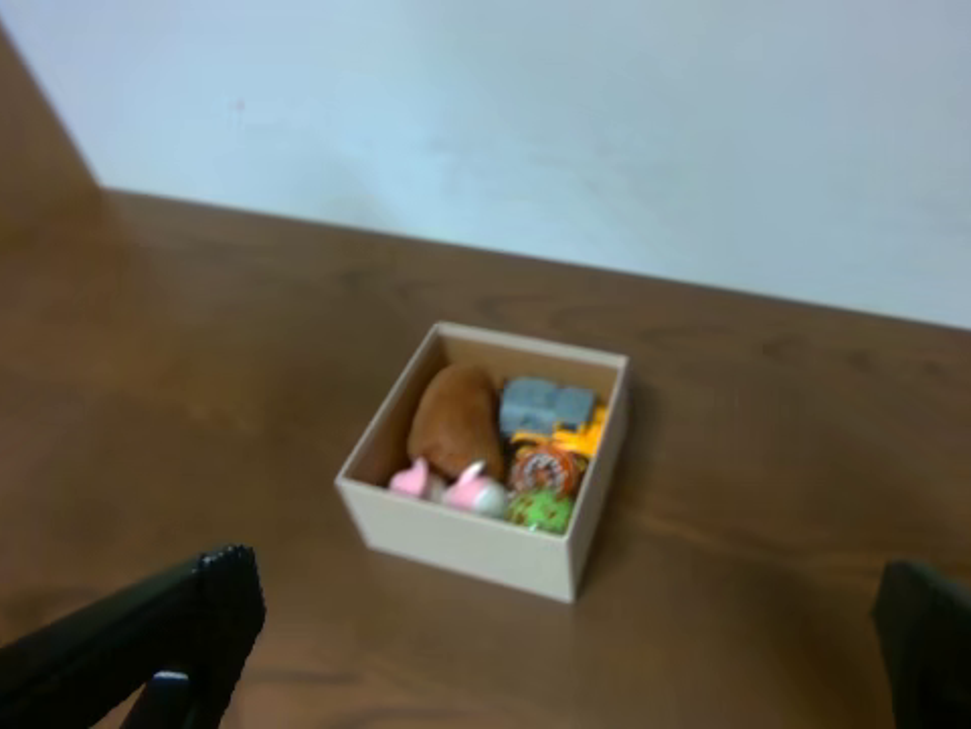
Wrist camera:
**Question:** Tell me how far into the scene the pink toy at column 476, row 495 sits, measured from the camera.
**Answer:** 54.4 cm

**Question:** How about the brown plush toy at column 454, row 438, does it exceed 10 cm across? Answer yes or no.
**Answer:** No

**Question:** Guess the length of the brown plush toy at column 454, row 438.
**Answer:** 10.0 cm

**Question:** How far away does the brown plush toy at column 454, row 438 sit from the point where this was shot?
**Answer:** 56.1 cm

